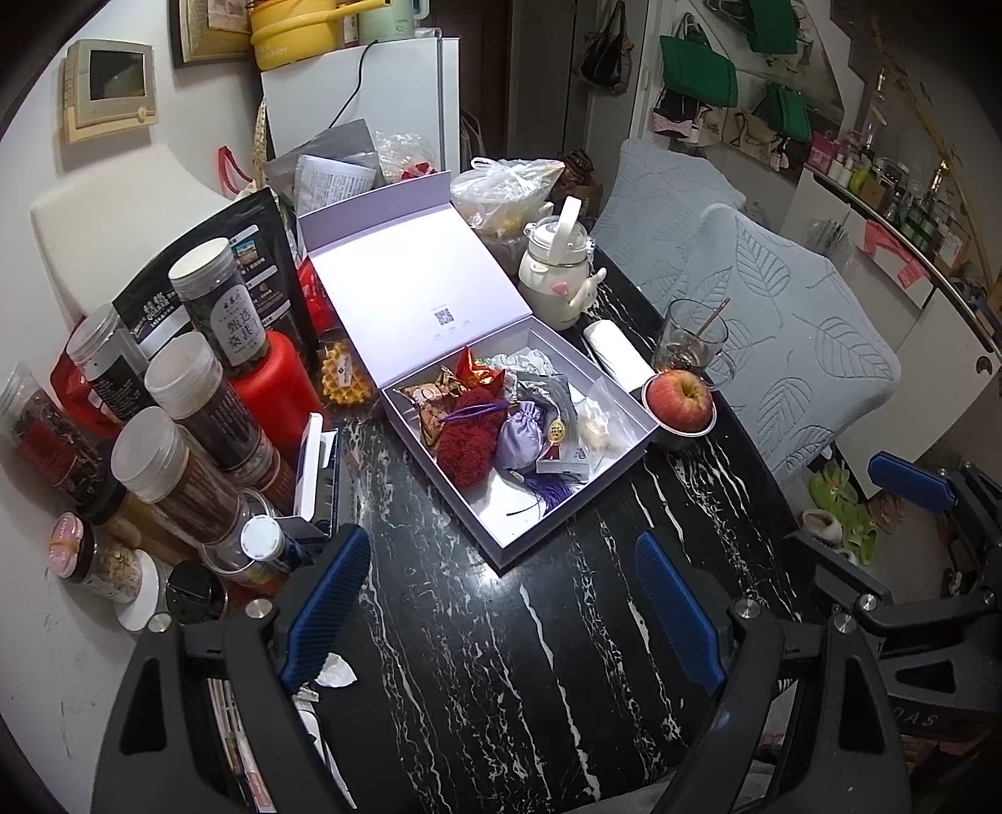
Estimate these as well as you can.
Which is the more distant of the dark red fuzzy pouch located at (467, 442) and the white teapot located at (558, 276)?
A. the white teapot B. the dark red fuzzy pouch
A
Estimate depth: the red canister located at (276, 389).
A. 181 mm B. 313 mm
B
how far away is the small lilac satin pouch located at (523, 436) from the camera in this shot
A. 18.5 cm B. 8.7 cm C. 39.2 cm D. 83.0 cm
C
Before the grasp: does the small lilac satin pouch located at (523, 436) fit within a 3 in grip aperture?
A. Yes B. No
A
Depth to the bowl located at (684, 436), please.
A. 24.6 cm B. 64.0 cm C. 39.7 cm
C
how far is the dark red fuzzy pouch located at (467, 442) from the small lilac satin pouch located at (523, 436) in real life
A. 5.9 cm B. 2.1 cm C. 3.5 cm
A
